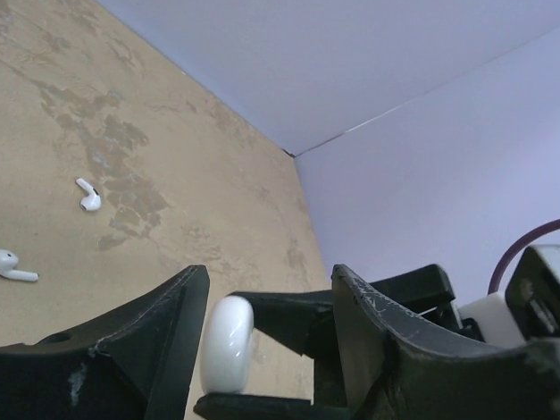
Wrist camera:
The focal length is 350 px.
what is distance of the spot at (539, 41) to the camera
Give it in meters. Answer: 0.751 m
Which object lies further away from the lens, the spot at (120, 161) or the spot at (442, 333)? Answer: the spot at (120, 161)
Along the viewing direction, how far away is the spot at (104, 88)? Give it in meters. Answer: 0.400 m
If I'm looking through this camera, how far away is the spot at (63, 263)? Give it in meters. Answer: 0.281 m
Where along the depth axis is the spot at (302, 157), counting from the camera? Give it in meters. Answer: 0.960 m
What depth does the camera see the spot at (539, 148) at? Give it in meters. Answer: 0.696 m
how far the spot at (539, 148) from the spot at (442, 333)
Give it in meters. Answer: 0.808 m
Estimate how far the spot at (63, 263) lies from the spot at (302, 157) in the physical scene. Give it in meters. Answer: 0.743 m
